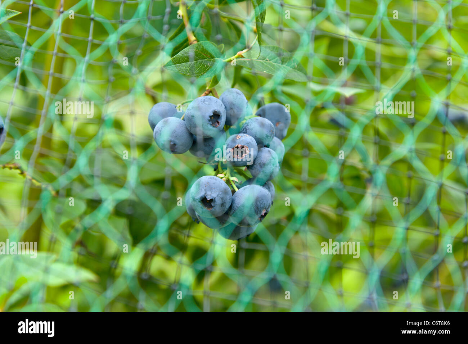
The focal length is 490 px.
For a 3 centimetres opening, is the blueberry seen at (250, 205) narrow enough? yes
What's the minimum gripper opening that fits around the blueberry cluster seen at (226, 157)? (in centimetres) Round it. The real width of the blueberry cluster seen at (226, 157) is roughly 5 centimetres.
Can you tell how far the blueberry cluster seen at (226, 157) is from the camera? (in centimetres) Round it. The distance from the camera to the blueberry cluster seen at (226, 157) is 17 centimetres.
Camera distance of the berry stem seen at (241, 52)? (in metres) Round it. The berry stem seen at (241, 52) sits 0.19 metres from the camera.
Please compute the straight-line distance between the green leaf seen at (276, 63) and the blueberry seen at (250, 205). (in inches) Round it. Straight-line distance, the green leaf seen at (276, 63) to the blueberry seen at (250, 205): 2 inches.
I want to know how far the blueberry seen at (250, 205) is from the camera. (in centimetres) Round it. Relative to the camera, the blueberry seen at (250, 205) sits at a depth of 17 centimetres.
